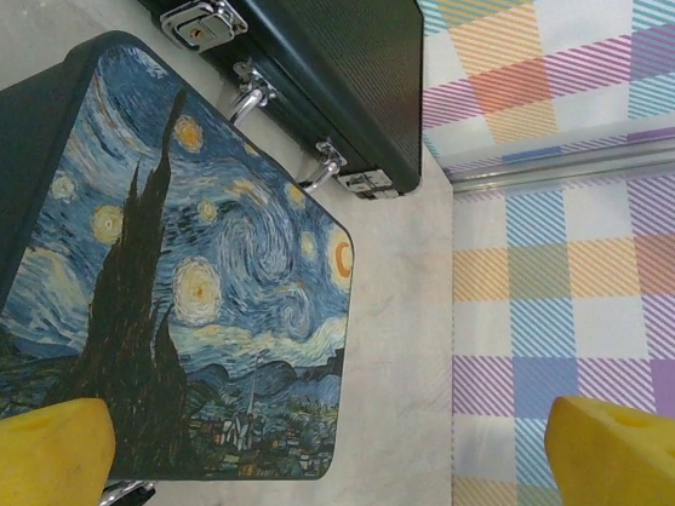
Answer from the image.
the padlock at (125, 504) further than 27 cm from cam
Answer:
No.
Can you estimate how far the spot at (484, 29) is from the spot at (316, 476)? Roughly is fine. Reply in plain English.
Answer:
About 49 cm, straight-line.
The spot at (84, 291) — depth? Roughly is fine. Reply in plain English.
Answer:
Roughly 13 cm.
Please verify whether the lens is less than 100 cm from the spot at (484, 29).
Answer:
Yes.
